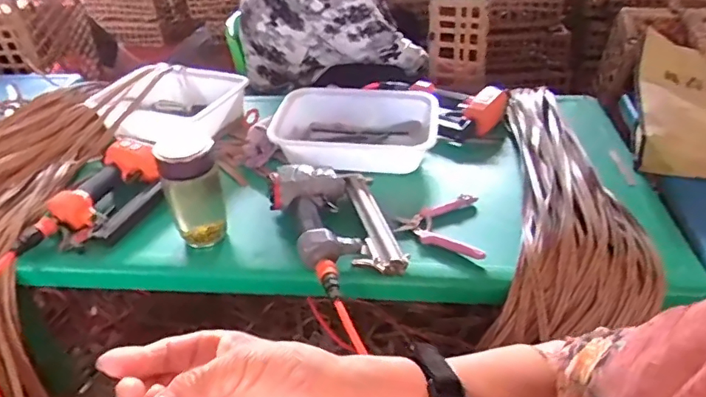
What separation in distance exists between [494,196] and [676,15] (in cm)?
76.0

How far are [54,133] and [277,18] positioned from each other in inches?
25.27

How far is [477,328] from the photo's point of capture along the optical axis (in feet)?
3.71

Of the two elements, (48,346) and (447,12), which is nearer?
(48,346)

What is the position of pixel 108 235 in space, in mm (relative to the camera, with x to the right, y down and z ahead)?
(-365, 56, 797)

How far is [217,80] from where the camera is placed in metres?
1.13

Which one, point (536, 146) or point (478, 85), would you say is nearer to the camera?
point (536, 146)

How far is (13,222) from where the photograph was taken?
2.710 feet

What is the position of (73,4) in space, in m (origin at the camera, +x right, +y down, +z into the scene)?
(-1.090, -0.756, 2.086)

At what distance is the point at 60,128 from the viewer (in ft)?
3.29

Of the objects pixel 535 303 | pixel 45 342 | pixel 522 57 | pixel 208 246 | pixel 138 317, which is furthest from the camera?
pixel 522 57

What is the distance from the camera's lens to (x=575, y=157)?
935mm

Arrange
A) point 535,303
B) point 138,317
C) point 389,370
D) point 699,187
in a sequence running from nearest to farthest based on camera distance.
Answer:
point 389,370 → point 535,303 → point 699,187 → point 138,317

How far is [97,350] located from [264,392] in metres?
1.12

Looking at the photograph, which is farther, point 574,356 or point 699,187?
point 699,187

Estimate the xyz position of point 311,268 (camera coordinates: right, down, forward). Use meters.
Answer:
(-0.056, 0.095, 0.722)

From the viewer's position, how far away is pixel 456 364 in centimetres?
38.3

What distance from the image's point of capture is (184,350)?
1.126 feet

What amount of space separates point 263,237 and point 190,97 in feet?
1.66

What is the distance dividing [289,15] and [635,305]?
1.07m

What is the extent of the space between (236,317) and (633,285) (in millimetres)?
908

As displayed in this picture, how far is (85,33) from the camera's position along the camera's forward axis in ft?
6.99

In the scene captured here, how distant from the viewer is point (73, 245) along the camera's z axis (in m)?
0.79
